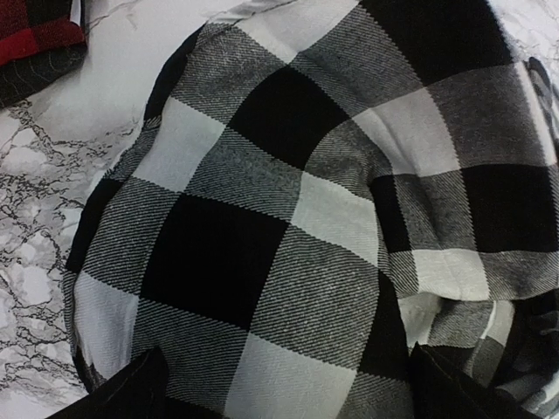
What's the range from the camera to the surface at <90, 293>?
8.7 centimeters
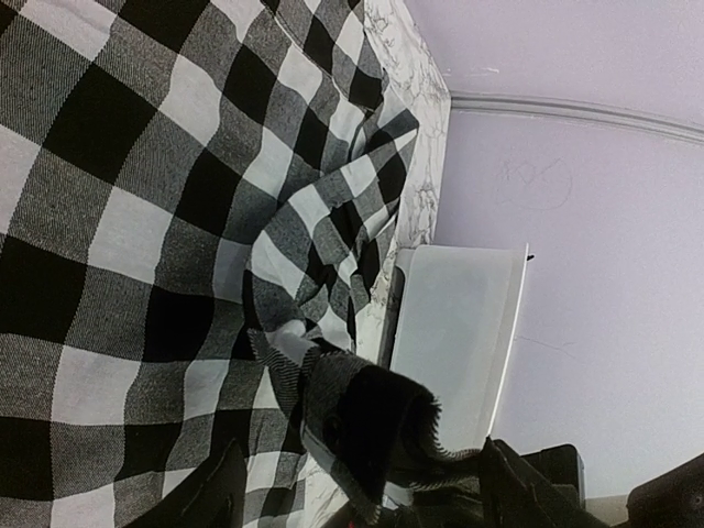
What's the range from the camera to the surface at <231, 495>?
8.1 centimeters
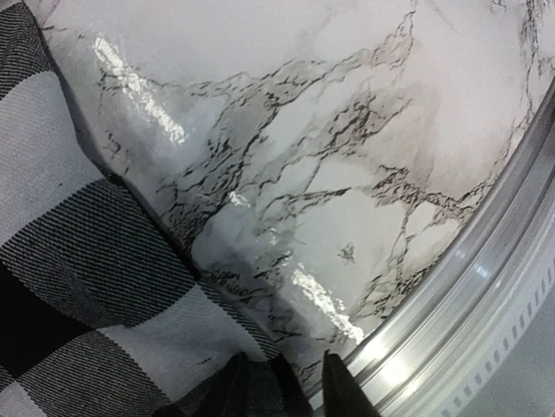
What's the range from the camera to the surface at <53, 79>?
6.2 centimeters
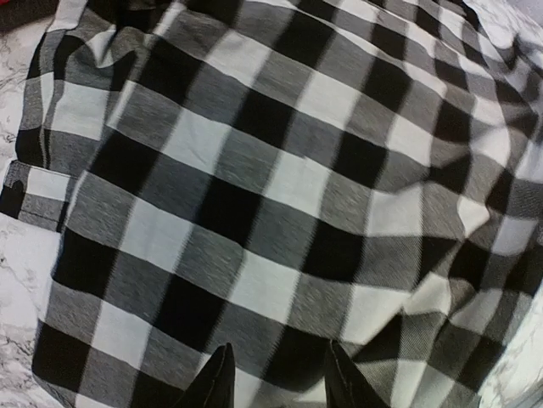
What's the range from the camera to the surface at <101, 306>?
16.6 centimeters
